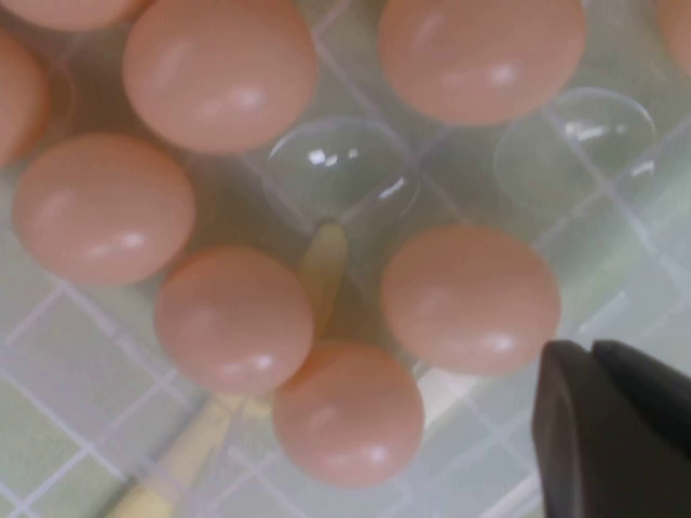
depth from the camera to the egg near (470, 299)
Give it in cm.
About 18.9 centimetres.
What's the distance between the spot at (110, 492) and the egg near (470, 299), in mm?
About 165 millimetres.
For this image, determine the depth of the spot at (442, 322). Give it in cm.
About 19.2 centimetres.
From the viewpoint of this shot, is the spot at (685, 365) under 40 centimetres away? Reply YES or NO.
YES.
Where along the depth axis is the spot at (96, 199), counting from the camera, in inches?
About 7.4 inches.
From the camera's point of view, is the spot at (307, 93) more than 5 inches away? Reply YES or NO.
YES.
